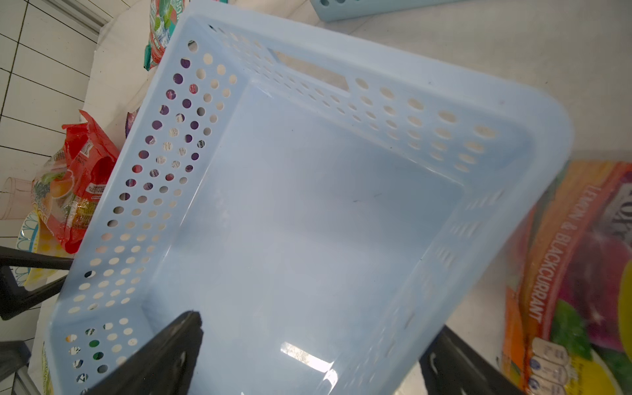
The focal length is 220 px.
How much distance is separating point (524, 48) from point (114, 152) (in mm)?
482

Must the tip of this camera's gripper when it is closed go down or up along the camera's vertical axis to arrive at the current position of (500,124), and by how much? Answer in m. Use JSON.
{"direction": "up", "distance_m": 0.074}

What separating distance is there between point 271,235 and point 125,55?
493 mm

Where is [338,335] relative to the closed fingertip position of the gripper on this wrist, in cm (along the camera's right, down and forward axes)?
(2.3, 4.6, 7.1)

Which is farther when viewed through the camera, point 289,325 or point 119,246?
point 119,246

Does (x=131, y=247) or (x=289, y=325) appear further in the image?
(x=131, y=247)

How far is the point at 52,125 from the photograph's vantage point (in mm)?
486

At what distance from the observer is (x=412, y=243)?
5.92 inches

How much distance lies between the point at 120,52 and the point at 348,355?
0.627 metres

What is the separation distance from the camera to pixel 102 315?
23.0 centimetres

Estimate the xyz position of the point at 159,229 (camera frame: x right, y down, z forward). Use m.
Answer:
(-0.162, 0.033, 0.243)

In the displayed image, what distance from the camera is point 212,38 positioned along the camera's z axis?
0.183 meters

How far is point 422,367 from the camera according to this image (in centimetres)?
9.2

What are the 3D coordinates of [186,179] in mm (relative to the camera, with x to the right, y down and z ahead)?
(-129, -18, 237)

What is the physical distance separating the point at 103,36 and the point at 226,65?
545 millimetres

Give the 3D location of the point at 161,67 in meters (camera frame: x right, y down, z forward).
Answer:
(-0.119, -0.099, 0.180)

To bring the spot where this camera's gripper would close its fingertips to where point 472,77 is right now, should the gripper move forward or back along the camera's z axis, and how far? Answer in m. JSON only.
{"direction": "back", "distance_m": 0.019}

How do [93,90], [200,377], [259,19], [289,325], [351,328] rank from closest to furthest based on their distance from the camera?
[259,19] → [351,328] → [289,325] → [200,377] → [93,90]

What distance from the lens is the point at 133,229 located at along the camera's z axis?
0.733 ft

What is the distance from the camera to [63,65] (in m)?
0.491

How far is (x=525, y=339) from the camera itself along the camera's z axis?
4.58 inches

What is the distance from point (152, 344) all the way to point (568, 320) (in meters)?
0.181

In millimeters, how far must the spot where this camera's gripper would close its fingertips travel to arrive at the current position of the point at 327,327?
88

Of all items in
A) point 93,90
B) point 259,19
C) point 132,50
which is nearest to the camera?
point 259,19

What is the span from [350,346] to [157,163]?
0.224 m

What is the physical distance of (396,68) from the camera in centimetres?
8.8

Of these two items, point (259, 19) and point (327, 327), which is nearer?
point (259, 19)
